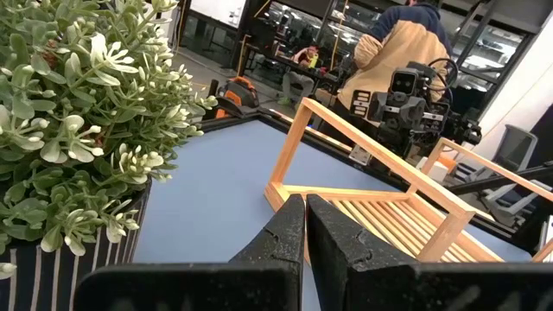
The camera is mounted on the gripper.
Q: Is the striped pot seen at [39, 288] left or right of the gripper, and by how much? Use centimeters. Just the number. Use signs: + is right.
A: -12.3
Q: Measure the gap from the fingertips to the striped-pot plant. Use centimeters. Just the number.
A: 9.8
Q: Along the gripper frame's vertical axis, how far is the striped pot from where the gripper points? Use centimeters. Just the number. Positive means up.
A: -4.7
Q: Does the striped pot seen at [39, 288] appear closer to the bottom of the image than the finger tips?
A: yes
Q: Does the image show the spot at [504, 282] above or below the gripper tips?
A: below
